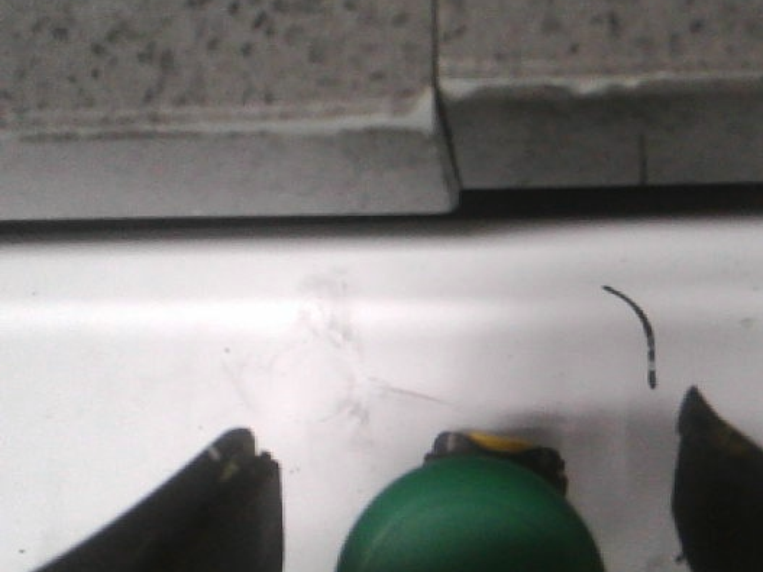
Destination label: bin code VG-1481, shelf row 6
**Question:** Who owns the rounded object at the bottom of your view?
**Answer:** I can't tell who owns it from a photo.

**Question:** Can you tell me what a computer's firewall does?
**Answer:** A firewall monitors network traffic and blocks connections that its rules don't allow.

**Question:** Distance of the green button at pixel x=471, y=566 from the gripper fingertips?
**Answer:** 19 mm.

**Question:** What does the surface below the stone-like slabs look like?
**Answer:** Smooth, white and slightly scuffed

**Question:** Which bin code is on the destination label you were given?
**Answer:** VG-1481

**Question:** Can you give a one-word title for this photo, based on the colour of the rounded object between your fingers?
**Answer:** Green

